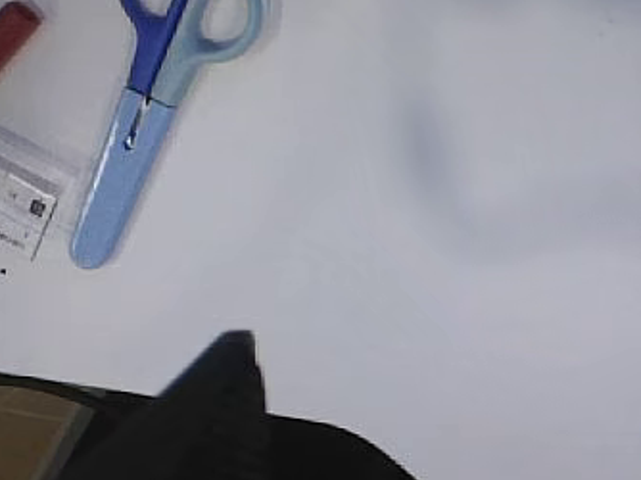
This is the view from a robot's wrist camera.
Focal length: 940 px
Query: Which direction and how far sideways to align the fingertips with the blue scissors @ <171, 43>?
A: right by 9.1 centimeters
B: left by 9.1 centimeters
Result: B
Query: How far must the end effector move forward until its tips are level with the blue scissors @ <171, 43>?
A: 20.8 centimeters
B: 36.3 centimeters
Result: A
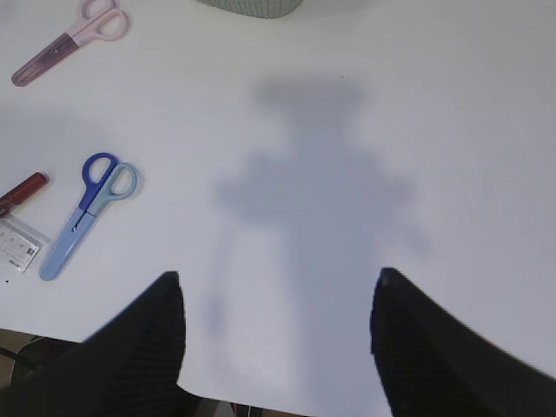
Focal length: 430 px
Query: Which direction and how far sideways to align the fingertips with the blue scissors @ <99, 195>?
A: left by 15.2 centimeters
B: right by 15.2 centimeters
Result: A
Query: How far must the end effector move forward until its tips are level with the blue scissors @ <99, 195>?
A: 12.6 centimeters
B: 25.1 centimeters
Result: B
